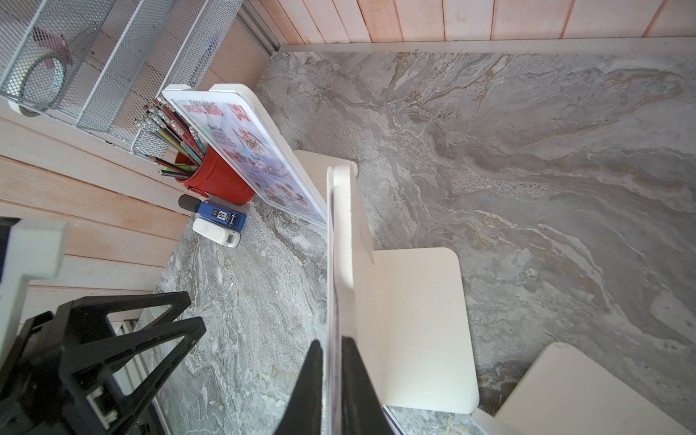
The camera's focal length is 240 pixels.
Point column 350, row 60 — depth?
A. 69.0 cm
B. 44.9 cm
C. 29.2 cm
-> B.
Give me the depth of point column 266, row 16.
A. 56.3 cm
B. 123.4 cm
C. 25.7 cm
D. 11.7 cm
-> A.
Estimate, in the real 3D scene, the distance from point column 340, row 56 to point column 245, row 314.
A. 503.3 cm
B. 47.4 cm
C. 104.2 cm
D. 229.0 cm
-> B.
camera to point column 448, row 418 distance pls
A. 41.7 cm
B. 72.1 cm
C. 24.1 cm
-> C.
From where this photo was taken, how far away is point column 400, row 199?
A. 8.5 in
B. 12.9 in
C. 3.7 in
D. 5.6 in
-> B.
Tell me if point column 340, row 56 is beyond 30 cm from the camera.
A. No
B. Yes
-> B.
